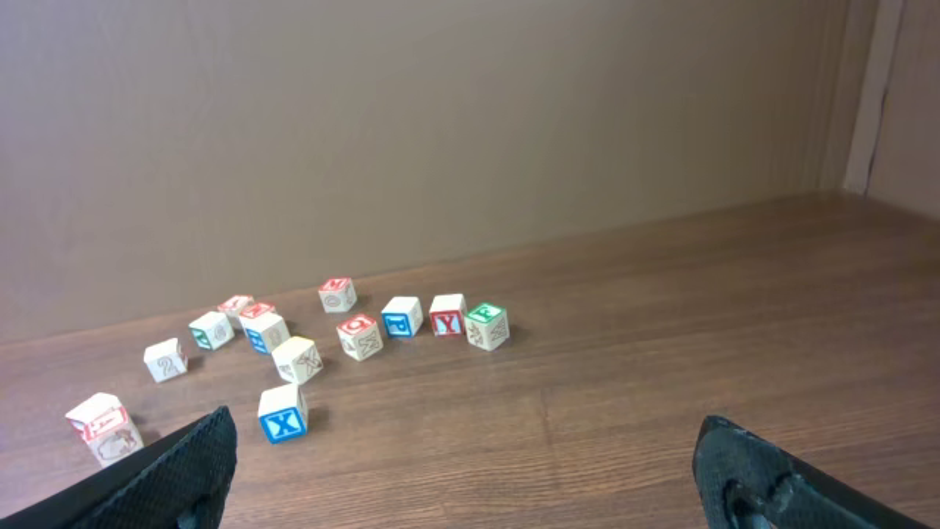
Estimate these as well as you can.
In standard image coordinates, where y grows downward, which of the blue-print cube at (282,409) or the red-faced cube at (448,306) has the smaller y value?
the red-faced cube
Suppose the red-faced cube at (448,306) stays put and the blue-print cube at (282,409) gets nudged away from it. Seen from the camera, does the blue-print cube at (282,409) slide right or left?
left
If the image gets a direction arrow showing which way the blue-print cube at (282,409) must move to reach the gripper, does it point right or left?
right
